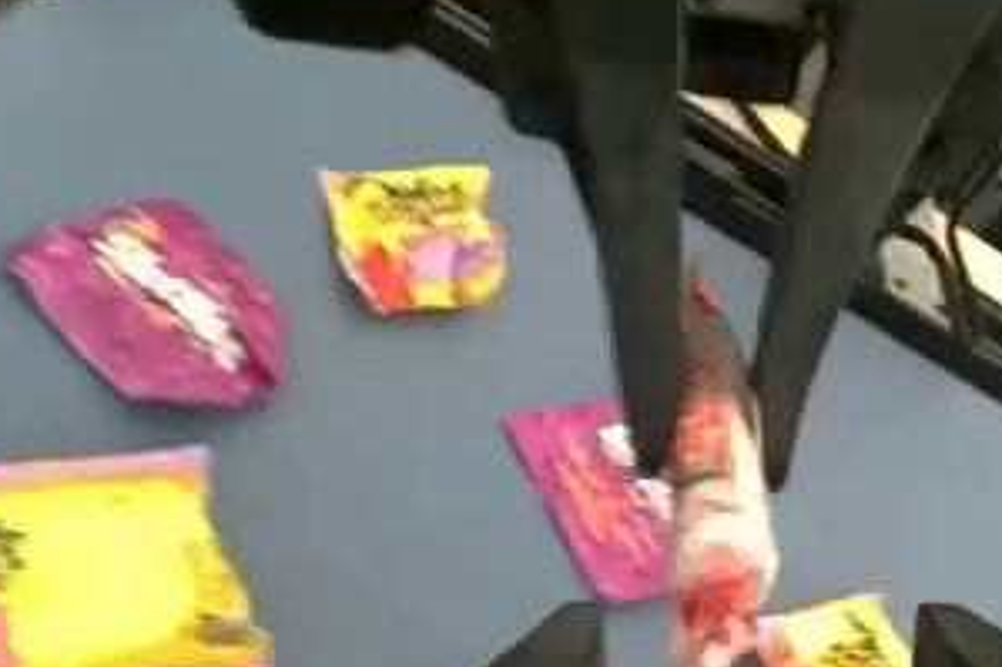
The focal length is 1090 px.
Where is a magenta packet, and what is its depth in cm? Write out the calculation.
Location: (162, 306)
Opposite edges: (77, 220), (248, 400)
Size in pixels = sqrt((248 - 77)^2 + (400 - 220)^2) = 248 px
True size: about 7.9 cm
Distance from the camera = focal length * true size / size in pixels = 1090 * 7.9 / 248 = 34.7 cm
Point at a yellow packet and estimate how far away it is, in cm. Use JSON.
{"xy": [65, 564], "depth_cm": 25.6}
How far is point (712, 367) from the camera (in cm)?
16.2
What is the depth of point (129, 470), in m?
0.283
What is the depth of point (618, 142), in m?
0.154
